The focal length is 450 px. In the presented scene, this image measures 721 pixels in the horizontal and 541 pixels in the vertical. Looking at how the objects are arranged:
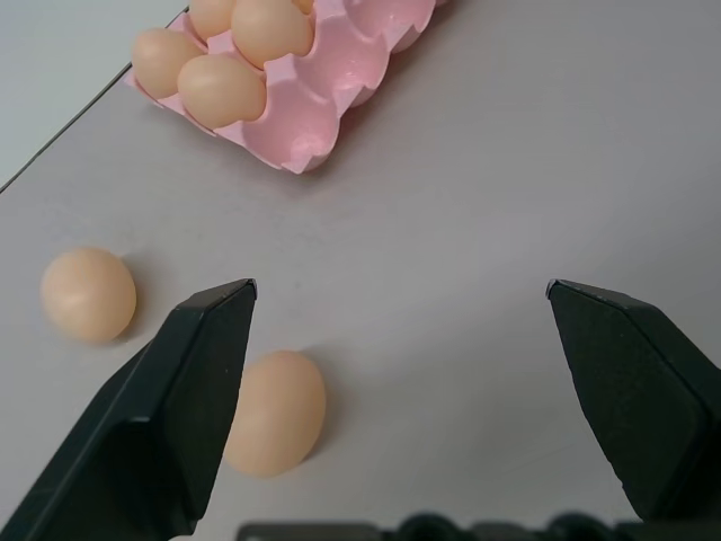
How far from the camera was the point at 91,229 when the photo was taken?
247mm

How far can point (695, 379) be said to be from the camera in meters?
0.062

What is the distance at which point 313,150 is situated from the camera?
0.734 ft

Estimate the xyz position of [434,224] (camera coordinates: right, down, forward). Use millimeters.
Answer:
(34, -22, 209)

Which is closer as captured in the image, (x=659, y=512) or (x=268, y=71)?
(x=659, y=512)

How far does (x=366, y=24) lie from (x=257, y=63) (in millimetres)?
63

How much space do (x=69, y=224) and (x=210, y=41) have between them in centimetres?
13.1

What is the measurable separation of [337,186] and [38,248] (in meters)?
0.174

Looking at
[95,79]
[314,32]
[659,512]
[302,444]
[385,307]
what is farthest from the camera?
[95,79]

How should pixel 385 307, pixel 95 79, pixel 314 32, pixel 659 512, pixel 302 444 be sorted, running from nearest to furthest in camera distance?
pixel 659 512 < pixel 302 444 < pixel 385 307 < pixel 314 32 < pixel 95 79

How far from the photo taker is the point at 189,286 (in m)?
0.219

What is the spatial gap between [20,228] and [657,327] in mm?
312

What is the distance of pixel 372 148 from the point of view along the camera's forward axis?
235 millimetres

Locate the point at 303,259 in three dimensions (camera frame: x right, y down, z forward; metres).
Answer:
(-0.028, -0.006, 0.214)

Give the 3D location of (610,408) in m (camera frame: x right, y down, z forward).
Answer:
(0.045, 0.025, 0.080)

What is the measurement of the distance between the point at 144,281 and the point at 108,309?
0.031 metres

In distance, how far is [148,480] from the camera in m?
0.062

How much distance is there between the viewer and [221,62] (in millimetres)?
221

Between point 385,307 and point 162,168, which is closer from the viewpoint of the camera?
point 385,307

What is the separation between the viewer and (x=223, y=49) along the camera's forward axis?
0.234 m

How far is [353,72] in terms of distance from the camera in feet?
0.785

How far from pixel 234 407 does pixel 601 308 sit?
0.072m

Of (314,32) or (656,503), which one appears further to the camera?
(314,32)
